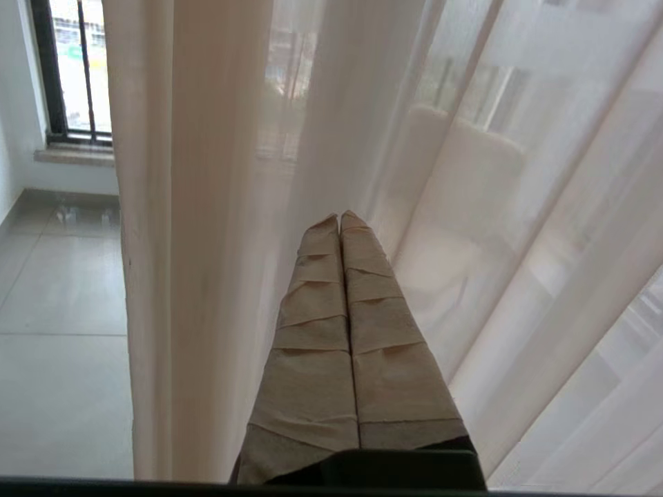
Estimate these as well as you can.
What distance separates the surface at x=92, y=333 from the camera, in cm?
Around 144 cm.
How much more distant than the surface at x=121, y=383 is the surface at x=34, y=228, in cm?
Around 39 cm.
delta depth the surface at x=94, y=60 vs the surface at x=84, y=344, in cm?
Around 32 cm.
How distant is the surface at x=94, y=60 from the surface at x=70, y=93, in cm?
Around 19 cm.
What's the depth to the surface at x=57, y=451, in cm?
Around 115 cm.
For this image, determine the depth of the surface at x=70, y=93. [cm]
Around 179 cm.
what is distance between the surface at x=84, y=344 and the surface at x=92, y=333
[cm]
Around 5 cm.
